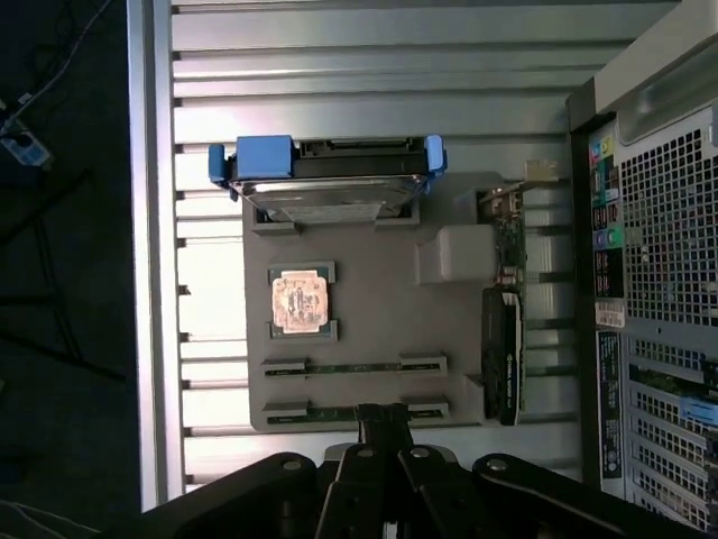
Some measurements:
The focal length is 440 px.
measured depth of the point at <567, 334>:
15 inches
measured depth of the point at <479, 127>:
15 inches
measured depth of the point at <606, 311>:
13 inches
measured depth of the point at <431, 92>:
15 inches
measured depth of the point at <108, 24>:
47 inches
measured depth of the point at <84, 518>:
47 inches
